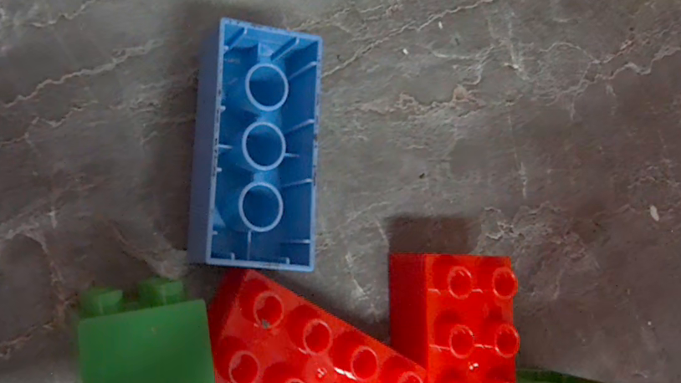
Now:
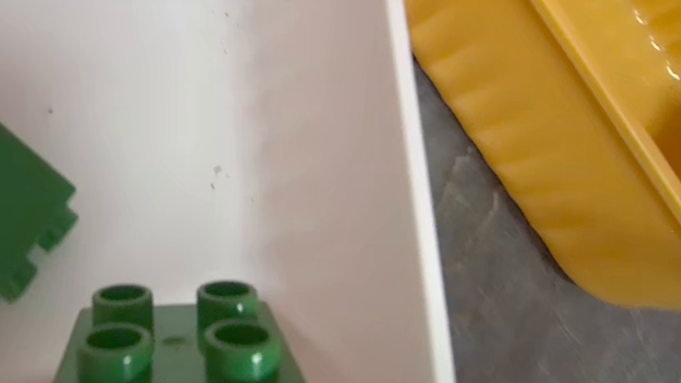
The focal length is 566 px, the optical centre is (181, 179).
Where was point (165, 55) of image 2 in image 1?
out of view
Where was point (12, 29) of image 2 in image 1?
out of view
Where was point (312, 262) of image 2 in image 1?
out of view
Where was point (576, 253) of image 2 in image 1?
out of view
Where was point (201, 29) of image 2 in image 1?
out of view
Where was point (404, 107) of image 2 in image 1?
out of view
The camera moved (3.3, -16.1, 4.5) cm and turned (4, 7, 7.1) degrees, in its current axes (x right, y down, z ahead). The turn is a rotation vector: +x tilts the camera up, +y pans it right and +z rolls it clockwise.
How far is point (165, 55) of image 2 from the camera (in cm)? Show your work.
Match in image 1: out of view, so can't triangulate
Estimated depth ≈ 19.2 cm
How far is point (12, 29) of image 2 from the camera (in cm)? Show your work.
Match in image 1: out of view, so can't triangulate
Estimated depth ≈ 17.5 cm
